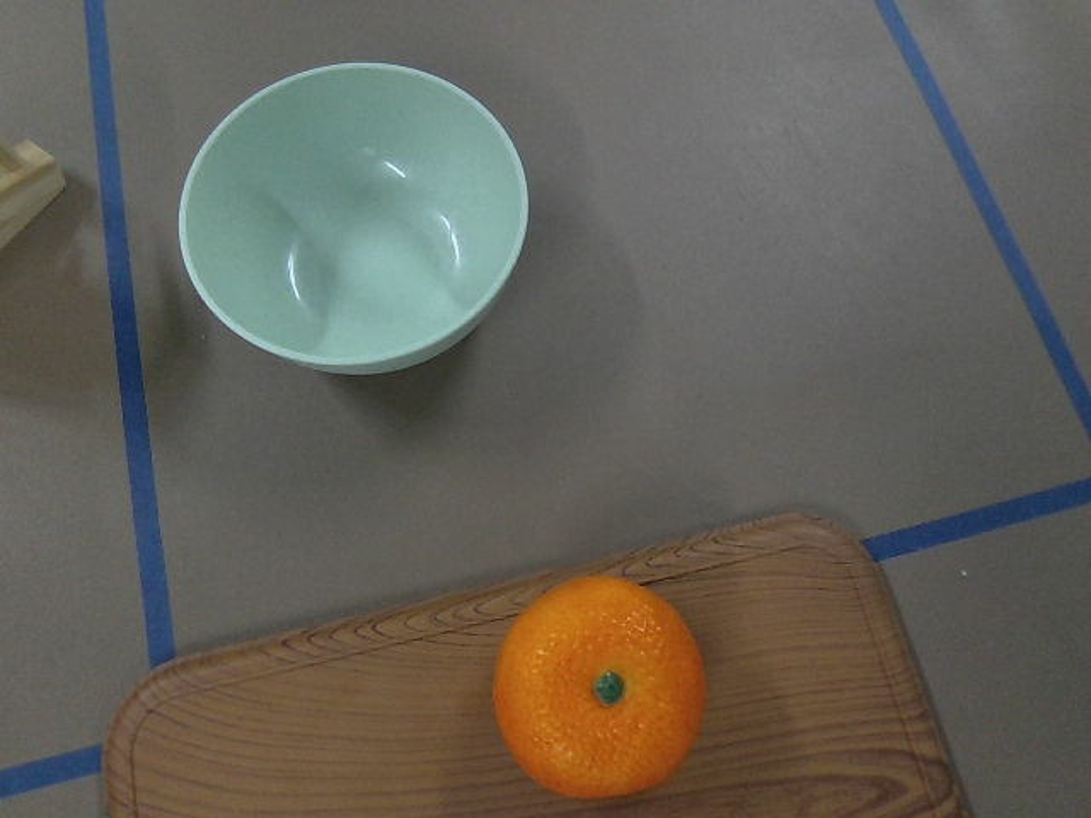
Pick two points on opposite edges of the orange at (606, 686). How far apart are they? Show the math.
Actual span ≈ 6.8 cm
Endpoints: (493, 686), (704, 686)
Apparent span = 704 − 493 = 211 px
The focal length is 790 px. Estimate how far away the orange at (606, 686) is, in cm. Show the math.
Depth = focal length × actual span ÷ apparent span = 790 × 6.8 ÷ 211 = 25.5 cm
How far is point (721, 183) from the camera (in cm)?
37.6
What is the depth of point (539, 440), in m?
0.337
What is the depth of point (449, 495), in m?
0.329
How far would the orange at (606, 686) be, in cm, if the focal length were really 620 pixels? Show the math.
Depth = focal length × actual span ÷ apparent span = 620 × 6.8 ÷ 211 = 20.0 cm
